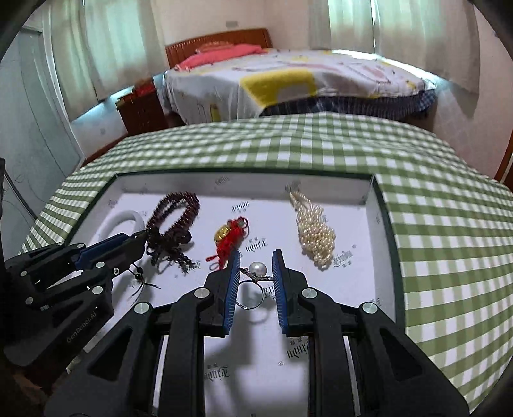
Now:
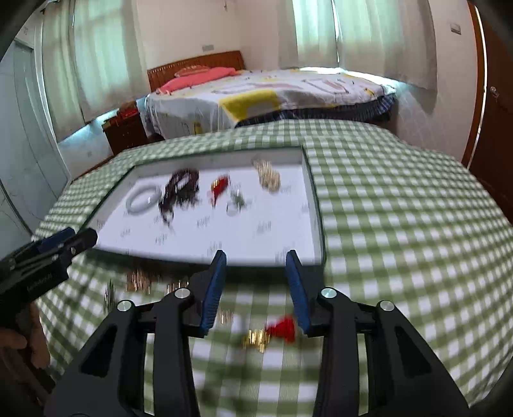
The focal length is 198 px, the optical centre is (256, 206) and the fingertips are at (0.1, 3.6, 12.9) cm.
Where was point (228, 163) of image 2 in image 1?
[246, 189]
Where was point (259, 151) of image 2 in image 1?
[295, 175]
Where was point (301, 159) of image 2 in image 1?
[367, 196]
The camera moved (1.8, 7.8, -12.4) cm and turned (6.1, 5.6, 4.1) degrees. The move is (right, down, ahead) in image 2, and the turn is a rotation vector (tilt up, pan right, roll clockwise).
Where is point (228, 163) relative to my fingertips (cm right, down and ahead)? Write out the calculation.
In image 1: (246, 189)
Lens distortion: small
Corrected for the turn = (246, 189) rotated by (-6.1, -5.6, -4.1) degrees = (226, 212)
Parallax in y = 212 - 163 = 49 px
Pixels from centre = 212 - 206 = 6 px
Depth = (focal length * move down - pixels from centre * move ahead) / parallax = (198 * 7.8 - 6 * (-12.4)) / 49 = (1544.4 - (-74.4)) / 49 = 1618.8 / 49 = 33.0 cm
Right of the camera ~ -4.7 cm
Down from the camera ~ -7.4 cm
From the fingertips = (right, down, depth) - fingertips = (-4.7, -7.4, 33.0) - (0.1, 3.6, 12.9) = (-4.8, -11.0, 20.1) cm
Between the fingers? no
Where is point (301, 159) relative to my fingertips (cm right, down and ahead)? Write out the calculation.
In image 1: (367, 196)
Lens distortion: significant, but it mostly cancels in the depth
Corrected for the turn = (367, 196) rotated by (-6.1, -5.6, -4.1) degrees = (342, 210)
Parallax in y = 210 - 159 = 51 px
Pixels from centre = 210 - 206 = 4 px
Depth = (focal length * move down - pixels from centre * move ahead) / parallax = (198 * 7.8 - 4 * (-12.4)) / 51 = (1544.4 - (-49.6)) / 51 = 1594 / 51 = 31.3 cm
Right of the camera ~ 7.3 cm
Down from the camera ~ -7.8 cm
From the fingertips = (right, down, depth) - fingertips = (7.3, -7.8, 31.3) - (0.1, 3.6, 12.9) = (7.2, -11.4, 18.4) cm
Between the fingers? no
